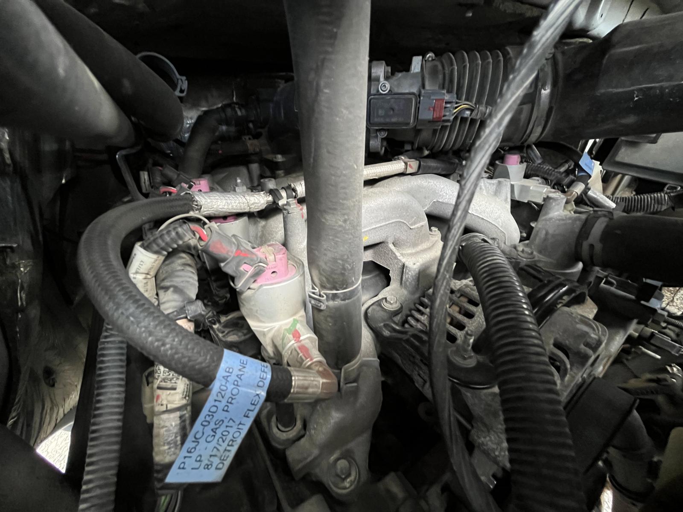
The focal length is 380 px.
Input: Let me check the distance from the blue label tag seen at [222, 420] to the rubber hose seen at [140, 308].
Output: Approximately 77 mm.
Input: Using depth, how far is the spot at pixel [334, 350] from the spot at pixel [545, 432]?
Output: Approximately 144 mm.
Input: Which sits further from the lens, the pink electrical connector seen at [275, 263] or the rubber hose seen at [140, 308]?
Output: The pink electrical connector.
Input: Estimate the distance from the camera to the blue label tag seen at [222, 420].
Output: Approximately 215 mm.
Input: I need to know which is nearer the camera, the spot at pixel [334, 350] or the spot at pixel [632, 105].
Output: The spot at pixel [334, 350].
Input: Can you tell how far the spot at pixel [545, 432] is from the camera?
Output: Approximately 214 mm.
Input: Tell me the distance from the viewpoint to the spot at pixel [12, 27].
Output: Approximately 159 mm.
